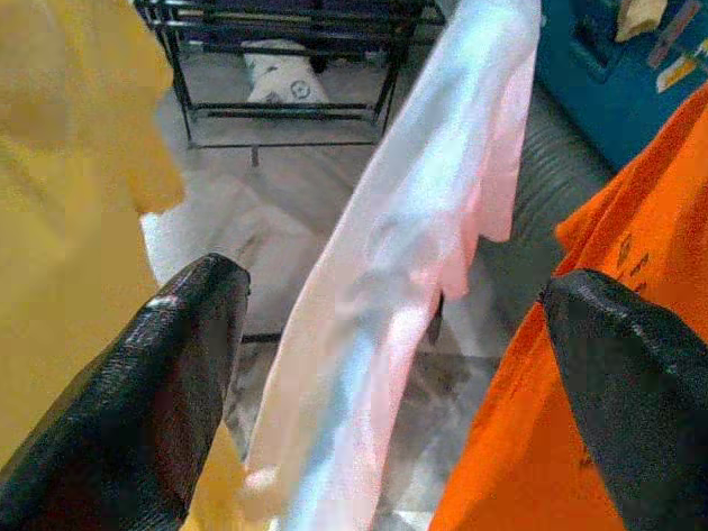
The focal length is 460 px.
point (237, 310) depth (cm) = 9
point (14, 464) z distance from camera (cm) = 6
point (491, 346) range from camera (cm) = 90
farther target (point (686, 339), point (566, 318)) = point (566, 318)
